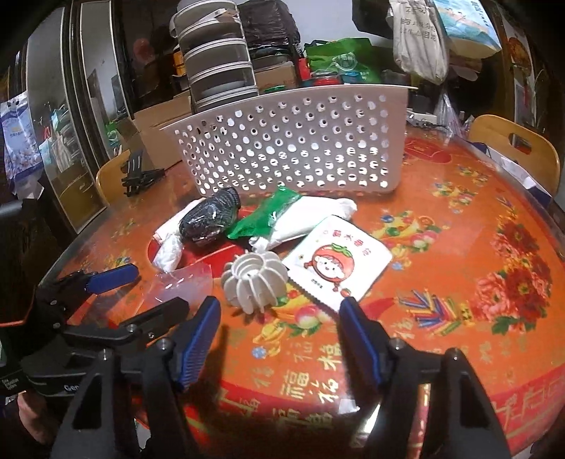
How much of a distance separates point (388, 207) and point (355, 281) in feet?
0.385

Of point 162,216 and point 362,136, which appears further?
point 162,216

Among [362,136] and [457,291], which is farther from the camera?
[362,136]

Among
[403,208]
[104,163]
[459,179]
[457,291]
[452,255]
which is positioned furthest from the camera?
[104,163]

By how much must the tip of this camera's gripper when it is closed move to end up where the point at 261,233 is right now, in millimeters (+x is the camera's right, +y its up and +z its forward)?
(-16, 44, 49)

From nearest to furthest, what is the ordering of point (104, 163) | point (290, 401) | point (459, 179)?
point (290, 401) → point (459, 179) → point (104, 163)

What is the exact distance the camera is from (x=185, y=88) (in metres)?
1.006

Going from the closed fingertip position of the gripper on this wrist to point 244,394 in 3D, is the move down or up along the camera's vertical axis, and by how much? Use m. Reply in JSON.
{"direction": "down", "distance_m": 0.053}

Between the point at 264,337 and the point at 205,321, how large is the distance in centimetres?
5.2

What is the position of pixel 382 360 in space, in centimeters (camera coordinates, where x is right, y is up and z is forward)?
(3.8, -4.4, 6.5)

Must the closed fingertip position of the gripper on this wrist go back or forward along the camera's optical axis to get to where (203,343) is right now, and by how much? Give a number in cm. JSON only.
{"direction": "back", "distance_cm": 4.3}

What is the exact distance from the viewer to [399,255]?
0.160 metres

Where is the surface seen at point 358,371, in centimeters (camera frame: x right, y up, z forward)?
(4.5, -7.3, 10.2)

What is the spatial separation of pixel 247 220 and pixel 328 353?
142 mm

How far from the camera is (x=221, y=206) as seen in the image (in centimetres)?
20.4

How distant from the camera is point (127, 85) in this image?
26.19 inches

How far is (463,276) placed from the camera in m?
0.126

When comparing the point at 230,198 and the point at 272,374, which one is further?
the point at 230,198

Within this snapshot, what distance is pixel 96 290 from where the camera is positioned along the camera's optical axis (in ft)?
0.474

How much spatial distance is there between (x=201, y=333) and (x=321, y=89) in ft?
0.653

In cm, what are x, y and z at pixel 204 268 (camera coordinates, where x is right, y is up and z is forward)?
(-7.1, -2.5, 19.4)

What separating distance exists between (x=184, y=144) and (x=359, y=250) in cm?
23.5

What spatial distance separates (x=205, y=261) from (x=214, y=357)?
0.329 ft

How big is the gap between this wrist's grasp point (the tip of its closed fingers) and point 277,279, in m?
0.015

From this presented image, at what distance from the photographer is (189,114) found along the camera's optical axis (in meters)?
0.573

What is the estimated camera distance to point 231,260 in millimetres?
197

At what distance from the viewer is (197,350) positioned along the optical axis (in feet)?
0.260
